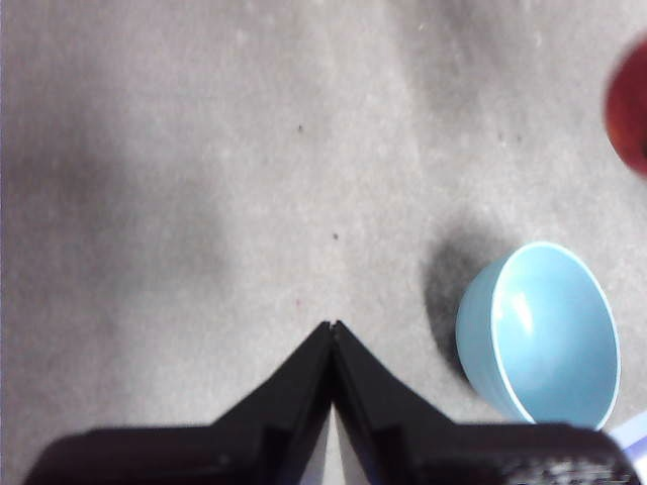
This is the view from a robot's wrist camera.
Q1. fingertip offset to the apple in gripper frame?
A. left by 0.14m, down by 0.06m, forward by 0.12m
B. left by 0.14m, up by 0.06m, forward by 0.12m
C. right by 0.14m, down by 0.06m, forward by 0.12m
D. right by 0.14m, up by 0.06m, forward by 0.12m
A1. D.

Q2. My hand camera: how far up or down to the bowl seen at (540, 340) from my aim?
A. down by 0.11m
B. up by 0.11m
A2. A.

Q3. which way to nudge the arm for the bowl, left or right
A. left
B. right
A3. B.

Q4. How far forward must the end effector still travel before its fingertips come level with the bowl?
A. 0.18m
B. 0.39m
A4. A.

